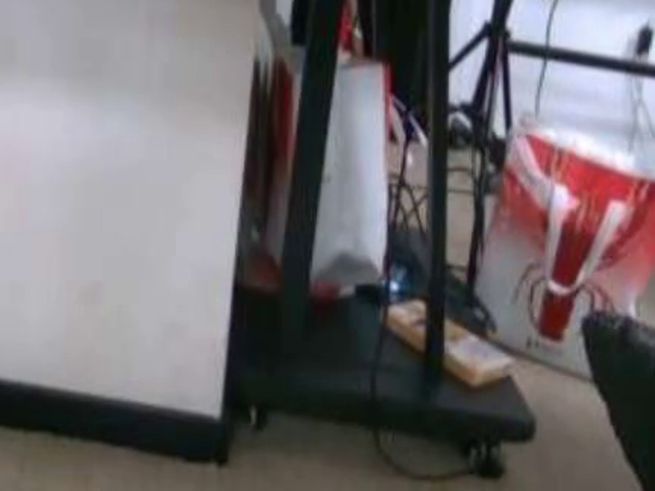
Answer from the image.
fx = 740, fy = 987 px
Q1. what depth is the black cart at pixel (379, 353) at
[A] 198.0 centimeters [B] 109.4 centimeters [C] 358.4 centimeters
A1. B

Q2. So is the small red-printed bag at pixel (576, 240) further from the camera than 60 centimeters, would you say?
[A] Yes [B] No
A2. A

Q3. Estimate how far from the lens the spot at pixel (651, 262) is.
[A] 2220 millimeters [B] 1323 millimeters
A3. B

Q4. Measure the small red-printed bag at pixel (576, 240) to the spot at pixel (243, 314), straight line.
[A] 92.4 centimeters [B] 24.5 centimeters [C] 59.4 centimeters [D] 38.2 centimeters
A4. C

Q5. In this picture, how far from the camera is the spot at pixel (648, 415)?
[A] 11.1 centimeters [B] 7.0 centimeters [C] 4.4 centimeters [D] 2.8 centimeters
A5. A

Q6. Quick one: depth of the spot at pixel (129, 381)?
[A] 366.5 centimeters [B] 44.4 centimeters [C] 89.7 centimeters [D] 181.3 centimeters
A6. C

